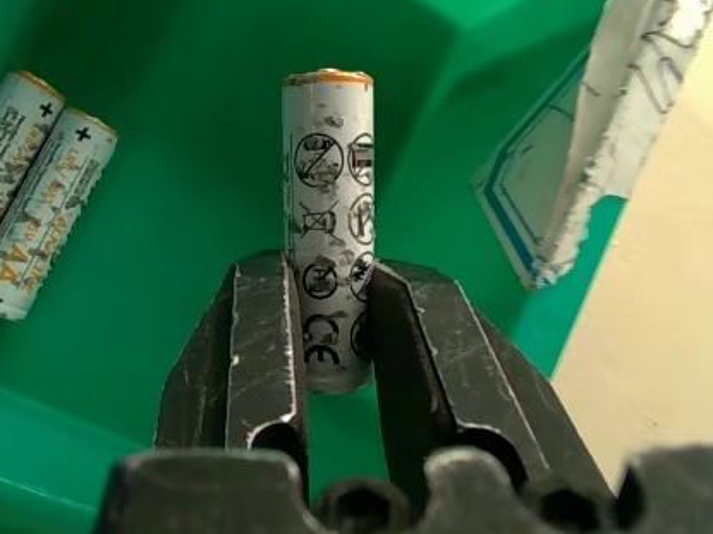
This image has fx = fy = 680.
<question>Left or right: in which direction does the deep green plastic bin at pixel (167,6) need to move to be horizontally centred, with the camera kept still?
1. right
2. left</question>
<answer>1</answer>
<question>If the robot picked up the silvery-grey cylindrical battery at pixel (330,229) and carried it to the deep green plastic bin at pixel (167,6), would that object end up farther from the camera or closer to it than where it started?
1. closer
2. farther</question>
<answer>2</answer>
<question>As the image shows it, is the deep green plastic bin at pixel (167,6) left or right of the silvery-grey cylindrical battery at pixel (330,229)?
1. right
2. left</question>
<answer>2</answer>
